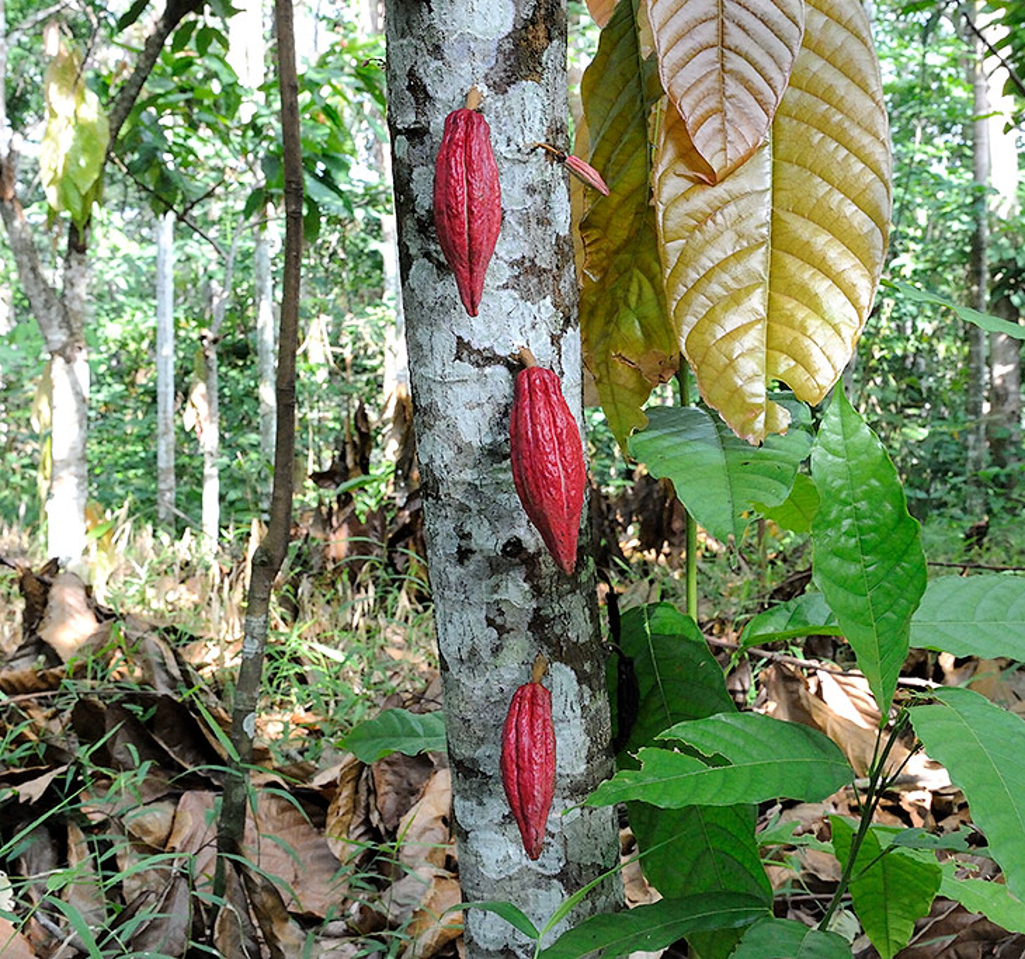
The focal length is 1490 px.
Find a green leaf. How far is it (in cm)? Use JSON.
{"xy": [865, 546], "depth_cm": 115.3}
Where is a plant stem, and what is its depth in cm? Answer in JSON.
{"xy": [688, 517], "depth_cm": 134.5}
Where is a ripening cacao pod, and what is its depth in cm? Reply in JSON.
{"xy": [468, 200], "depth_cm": 113.8}
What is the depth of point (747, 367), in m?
1.187
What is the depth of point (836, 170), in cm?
118.3
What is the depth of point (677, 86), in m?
1.150
